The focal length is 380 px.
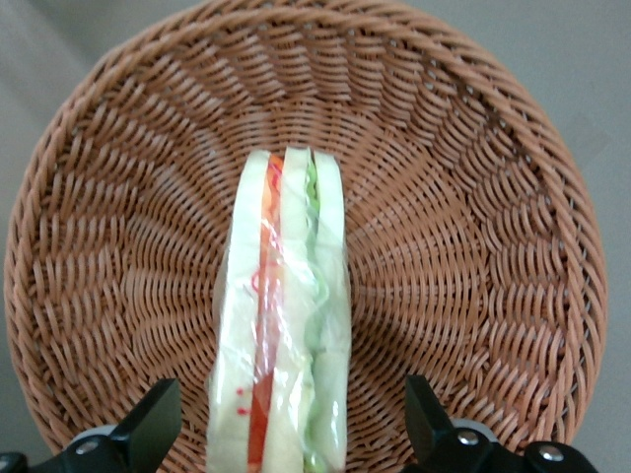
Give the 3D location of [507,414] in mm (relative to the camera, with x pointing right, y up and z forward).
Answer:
(94, -85, 189)

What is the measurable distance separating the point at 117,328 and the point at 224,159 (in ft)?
0.412

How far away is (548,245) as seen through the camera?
0.177 metres

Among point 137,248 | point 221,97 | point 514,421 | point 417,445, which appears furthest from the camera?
point 137,248

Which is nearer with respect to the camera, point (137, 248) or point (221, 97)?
point (221, 97)

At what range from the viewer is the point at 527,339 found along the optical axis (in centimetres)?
18.8

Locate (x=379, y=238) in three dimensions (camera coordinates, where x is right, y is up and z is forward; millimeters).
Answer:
(35, 2, 220)

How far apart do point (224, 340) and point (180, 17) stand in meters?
0.154

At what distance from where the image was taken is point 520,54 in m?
0.220

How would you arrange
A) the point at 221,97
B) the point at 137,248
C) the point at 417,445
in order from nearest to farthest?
the point at 417,445 → the point at 221,97 → the point at 137,248

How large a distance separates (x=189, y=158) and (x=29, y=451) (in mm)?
234

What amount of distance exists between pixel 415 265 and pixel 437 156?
6.2cm

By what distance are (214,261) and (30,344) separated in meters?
0.102

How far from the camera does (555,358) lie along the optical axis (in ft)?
0.572

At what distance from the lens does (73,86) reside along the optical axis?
0.820 feet

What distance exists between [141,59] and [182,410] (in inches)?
7.95

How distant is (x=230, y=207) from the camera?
0.221 meters

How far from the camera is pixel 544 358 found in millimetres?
179

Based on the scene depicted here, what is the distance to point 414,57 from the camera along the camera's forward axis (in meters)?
0.176

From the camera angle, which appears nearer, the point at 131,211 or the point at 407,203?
the point at 407,203

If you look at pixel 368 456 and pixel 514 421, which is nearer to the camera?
pixel 514 421

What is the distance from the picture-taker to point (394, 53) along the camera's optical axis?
17.8 cm

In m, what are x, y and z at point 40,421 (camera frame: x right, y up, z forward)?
(-0.146, -0.094, 0.200)
